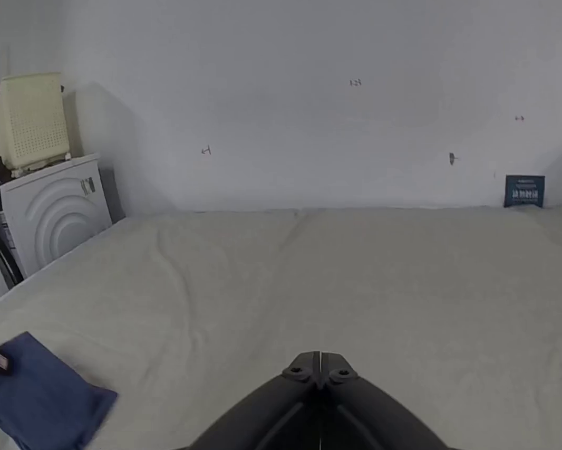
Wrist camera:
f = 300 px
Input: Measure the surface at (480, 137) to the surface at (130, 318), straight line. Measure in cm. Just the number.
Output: 118.8
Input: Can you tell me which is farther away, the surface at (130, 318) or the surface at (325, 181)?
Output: surface at (325, 181)
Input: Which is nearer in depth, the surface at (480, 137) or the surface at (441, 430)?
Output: surface at (441, 430)
